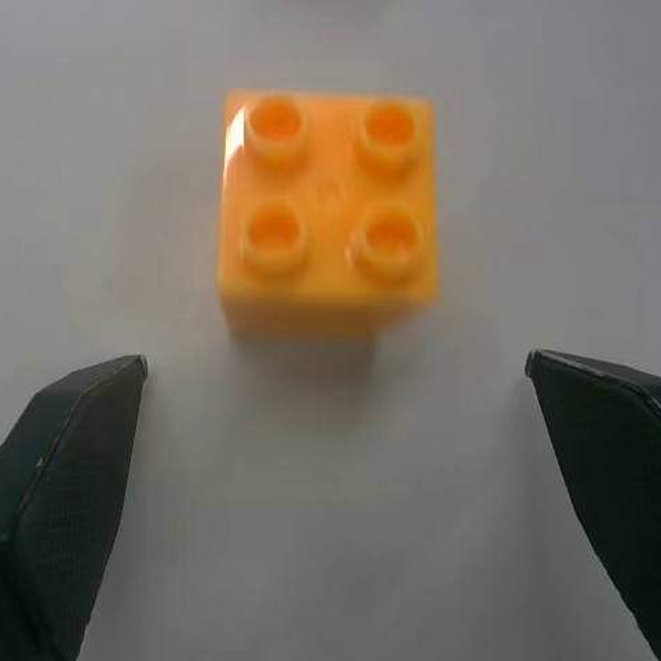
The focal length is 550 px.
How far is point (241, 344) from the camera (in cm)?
11.1
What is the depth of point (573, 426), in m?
0.087
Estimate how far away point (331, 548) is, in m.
0.105
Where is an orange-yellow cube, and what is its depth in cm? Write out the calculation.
Location: (328, 223)
Edge pixels: (221, 214), (434, 214)
Apparent size = 434 - 221 = 213 px
Physical size ≈ 3.3 cm
Distance from the camera = focal length × physical size / apparent size = 550 × 3.3 / 213 = 8.5 cm
